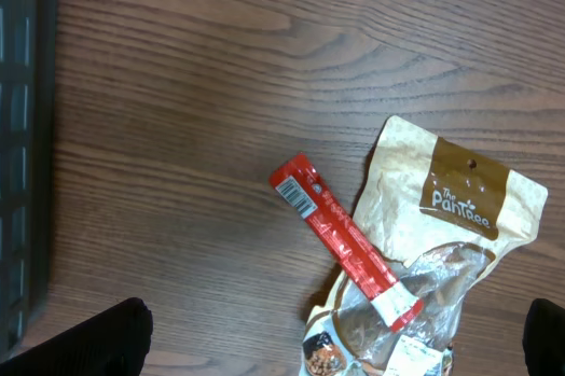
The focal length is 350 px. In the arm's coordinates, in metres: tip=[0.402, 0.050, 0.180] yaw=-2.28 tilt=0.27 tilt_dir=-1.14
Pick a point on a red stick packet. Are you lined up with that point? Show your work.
Red stick packet: pixel (295, 181)
Going straight down, the gripper lands at: (305, 191)
Gap right in the image ≈ -0.007 m
Gap up in the image ≈ 0.007 m
Image right, in the arm's axes = (cos(yaw), sin(yaw)) = (cos(-2.28), sin(-2.28)) = (-0.651, -0.759)
Image up, in the arm's axes = (-sin(yaw), cos(yaw)) = (0.759, -0.651)
Move = gap right × image right + gap up × image up = -0.007 × (-0.651, -0.759) + 0.007 × (0.759, -0.651) = (0.010, 0.001) m
Goal = tip + move = (0.402, 0.050) + (0.010, 0.001) = (0.412, 0.051) m
Length of the move = √(0.010² + 0.001²) = 0.010 m
Lined up (within 0.02 m)? 0.010 < 0.02, so yes
